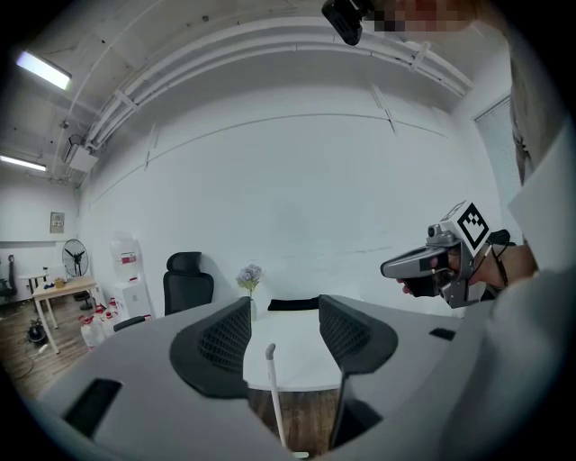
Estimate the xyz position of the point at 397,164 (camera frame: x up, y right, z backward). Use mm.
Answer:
(538, 889, -848)

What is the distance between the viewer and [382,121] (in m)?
0.862

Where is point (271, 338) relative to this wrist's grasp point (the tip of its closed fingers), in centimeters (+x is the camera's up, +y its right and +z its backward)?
(-44.9, -8.0, -42.7)

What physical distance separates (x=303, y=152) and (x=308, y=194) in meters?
0.327

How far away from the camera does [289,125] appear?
3.009 ft

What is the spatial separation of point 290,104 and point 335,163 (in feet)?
2.248

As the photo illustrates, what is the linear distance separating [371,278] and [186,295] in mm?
1345

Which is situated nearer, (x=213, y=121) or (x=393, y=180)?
(x=393, y=180)

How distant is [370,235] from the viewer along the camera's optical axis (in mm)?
859

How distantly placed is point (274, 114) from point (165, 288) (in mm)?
1698

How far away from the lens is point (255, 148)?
0.934m

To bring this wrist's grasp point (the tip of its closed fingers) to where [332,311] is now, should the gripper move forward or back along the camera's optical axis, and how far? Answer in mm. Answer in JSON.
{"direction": "back", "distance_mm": 31}

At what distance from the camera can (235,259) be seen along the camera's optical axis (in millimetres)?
929

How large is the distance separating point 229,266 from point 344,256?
0.818m

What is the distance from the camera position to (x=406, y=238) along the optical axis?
83.5 centimetres

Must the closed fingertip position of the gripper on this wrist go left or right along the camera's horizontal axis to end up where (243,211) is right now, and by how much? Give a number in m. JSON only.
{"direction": "left", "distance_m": 0.315}

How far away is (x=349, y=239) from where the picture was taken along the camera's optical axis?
871 millimetres

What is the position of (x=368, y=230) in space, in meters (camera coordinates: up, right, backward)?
(0.007, 0.569, -0.861)

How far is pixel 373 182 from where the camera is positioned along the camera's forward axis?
86.2cm

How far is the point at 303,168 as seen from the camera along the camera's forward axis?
90.1 centimetres

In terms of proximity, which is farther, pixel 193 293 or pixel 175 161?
pixel 175 161

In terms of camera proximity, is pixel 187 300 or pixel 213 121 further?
pixel 213 121

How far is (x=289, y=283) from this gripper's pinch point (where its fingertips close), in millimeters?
843

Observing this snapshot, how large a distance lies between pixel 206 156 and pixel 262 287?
3.795 ft

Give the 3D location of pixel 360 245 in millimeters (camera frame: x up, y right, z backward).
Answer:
(-99, 507, -864)
